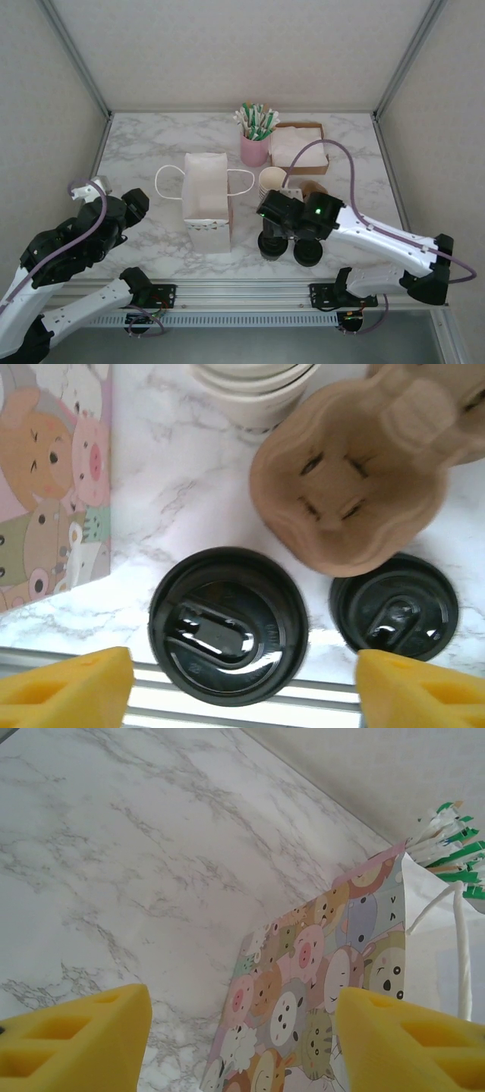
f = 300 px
To bring the tool in line with the paper bag at x=326, y=986, nudge it right.
Along where the gripper points, the separation between its tips and the paper bag at x=326, y=986 is 11 cm.
